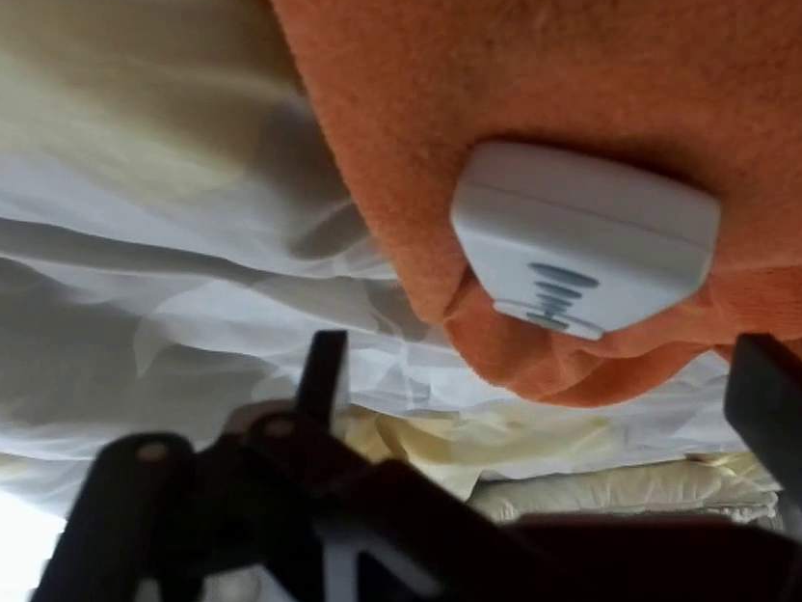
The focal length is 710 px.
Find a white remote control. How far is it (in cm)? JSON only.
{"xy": [585, 237], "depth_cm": 15.4}
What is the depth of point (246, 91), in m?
0.18
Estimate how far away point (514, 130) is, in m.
0.15
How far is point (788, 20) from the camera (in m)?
0.12
